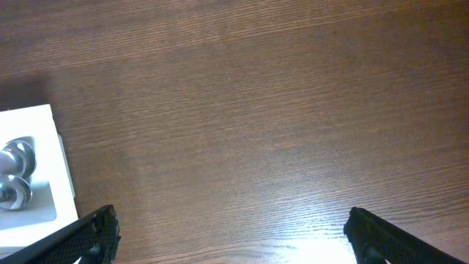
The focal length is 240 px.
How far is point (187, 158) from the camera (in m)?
0.292
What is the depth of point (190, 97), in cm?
28.9
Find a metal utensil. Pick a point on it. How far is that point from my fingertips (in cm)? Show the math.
Where the fingertips would meet: at (231, 218), depth ≈ 9.5 cm
Metal utensil: at (15, 188), depth ≈ 24.8 cm
Ahead = object depth − fingertip depth = 24.8 − 9.5 = 15.3 cm
Right of the fingertips ≈ -22.8 cm
Down from the fingertips ≈ 2.5 cm
Straight-line distance = √(ahead² + right² + down²) = √(15.3² + (-22.8)² + 2.5²) = 27.6 cm
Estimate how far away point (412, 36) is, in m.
0.298
